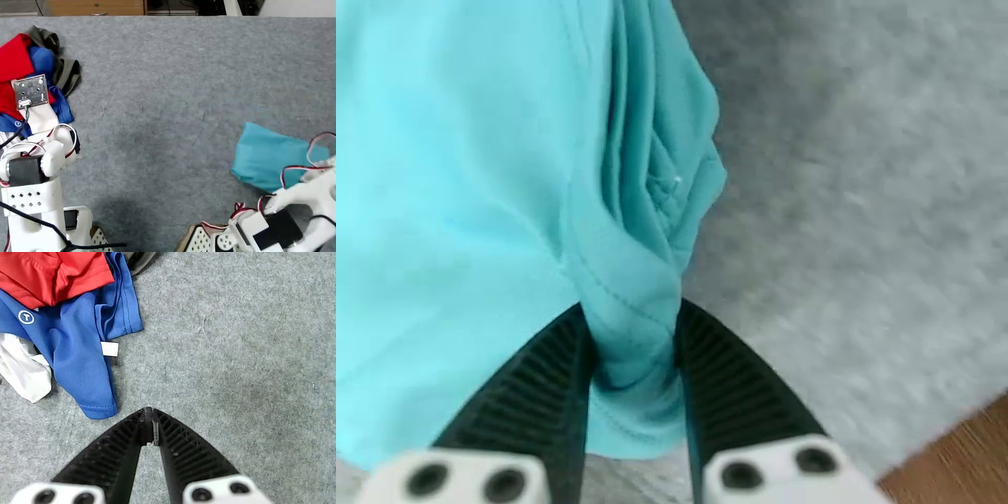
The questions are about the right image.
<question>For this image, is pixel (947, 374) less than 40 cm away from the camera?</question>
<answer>Yes.</answer>
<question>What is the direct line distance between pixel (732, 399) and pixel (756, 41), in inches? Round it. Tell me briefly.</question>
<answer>The actual distance between pixel (732, 399) and pixel (756, 41) is close to 4 in.</answer>
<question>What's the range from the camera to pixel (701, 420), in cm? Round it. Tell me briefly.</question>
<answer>The distance from the camera to pixel (701, 420) is 9 cm.</answer>
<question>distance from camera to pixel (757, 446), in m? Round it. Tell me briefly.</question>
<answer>The range from the camera to pixel (757, 446) is 0.08 m.</answer>
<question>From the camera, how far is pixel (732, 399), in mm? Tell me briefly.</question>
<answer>Pixel (732, 399) sits 94 mm from the camera.</answer>
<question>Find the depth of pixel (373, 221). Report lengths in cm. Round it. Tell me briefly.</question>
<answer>Along the camera's viewing axis, pixel (373, 221) is 16 cm out.</answer>
